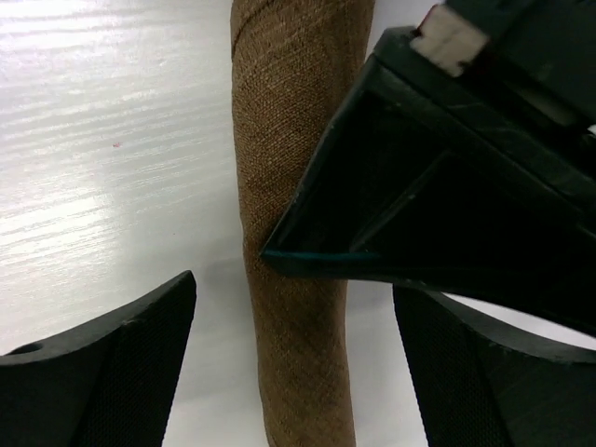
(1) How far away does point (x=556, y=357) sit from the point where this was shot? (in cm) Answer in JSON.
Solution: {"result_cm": 6.2}
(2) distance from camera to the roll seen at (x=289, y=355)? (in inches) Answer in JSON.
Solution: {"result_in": 6.0}
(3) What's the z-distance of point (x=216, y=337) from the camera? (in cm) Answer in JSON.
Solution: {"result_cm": 17.2}
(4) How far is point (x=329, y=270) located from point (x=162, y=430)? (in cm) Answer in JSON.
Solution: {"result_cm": 7.2}
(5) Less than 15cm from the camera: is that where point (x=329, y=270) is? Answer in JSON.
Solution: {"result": true}
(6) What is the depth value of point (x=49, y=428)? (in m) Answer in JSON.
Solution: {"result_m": 0.065}
